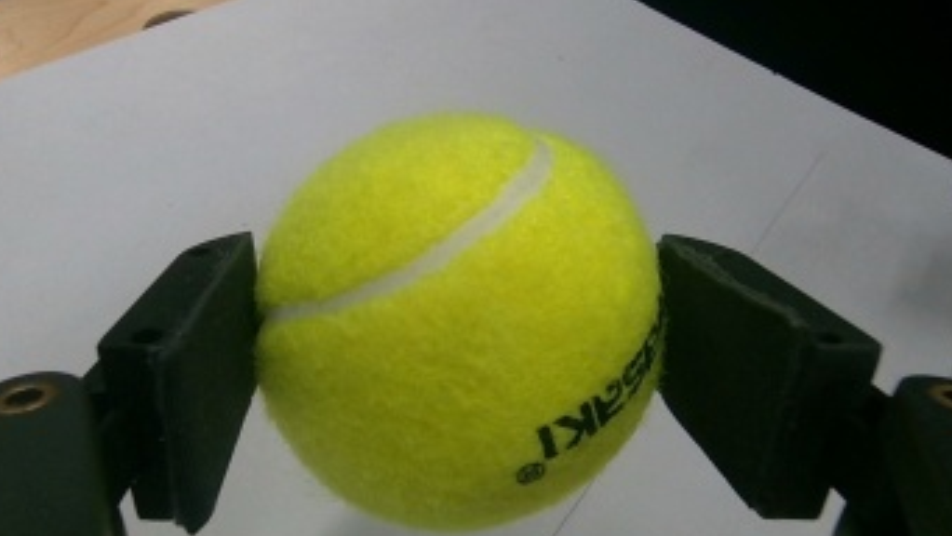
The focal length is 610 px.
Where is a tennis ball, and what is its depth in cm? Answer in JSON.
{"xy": [459, 344], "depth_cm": 6.7}
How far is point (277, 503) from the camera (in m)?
0.178
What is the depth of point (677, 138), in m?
0.329
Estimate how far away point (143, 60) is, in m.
0.292
